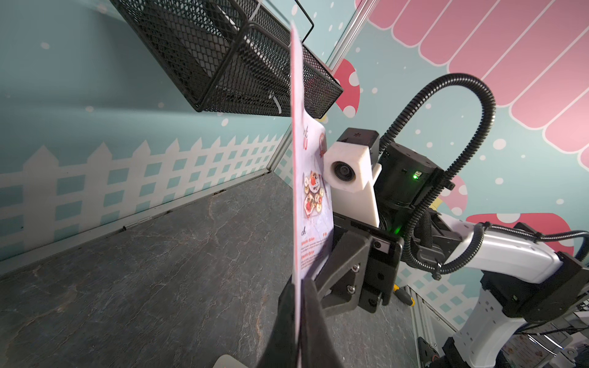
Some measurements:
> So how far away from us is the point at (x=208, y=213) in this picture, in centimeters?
53.3
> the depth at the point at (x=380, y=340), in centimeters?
54.6
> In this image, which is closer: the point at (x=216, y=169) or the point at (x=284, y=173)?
point at (x=216, y=169)
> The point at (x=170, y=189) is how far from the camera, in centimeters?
49.4
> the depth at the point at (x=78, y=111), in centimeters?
26.3
